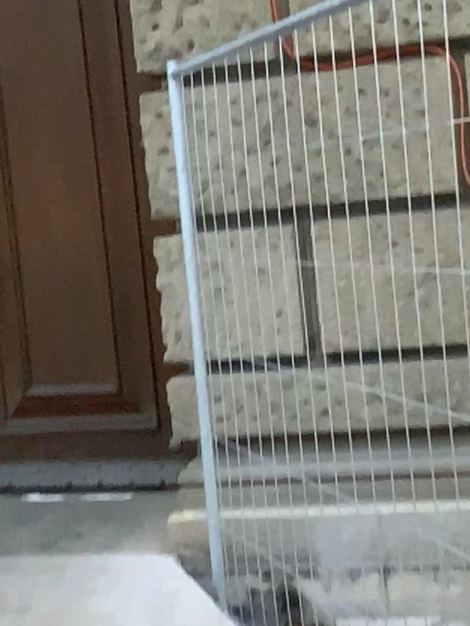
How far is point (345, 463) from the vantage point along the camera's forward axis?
3.24m

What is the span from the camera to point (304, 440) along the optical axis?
3.42m

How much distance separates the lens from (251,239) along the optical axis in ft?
11.3

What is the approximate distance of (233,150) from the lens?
3.48 meters

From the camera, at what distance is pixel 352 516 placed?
3320 millimetres

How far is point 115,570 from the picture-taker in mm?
4386

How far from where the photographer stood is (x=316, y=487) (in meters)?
3.36
